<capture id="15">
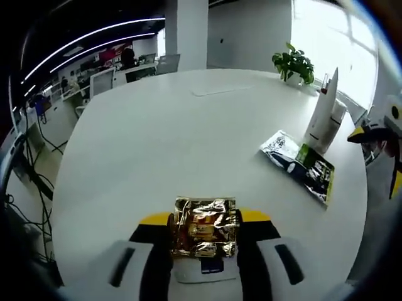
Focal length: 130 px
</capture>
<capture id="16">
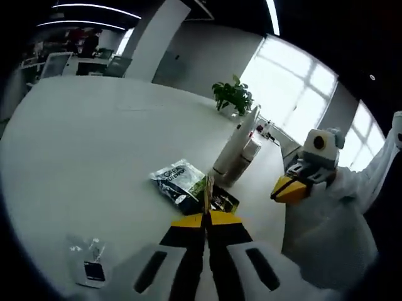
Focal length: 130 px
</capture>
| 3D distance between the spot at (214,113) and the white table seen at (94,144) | 86.4 centimetres |
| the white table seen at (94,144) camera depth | 19.4 centimetres |
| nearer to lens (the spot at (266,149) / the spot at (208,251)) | the spot at (208,251) |
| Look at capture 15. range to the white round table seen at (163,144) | 22.2 centimetres |
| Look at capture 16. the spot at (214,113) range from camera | 96.1 centimetres |
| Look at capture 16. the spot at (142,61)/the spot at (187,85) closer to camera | the spot at (142,61) |
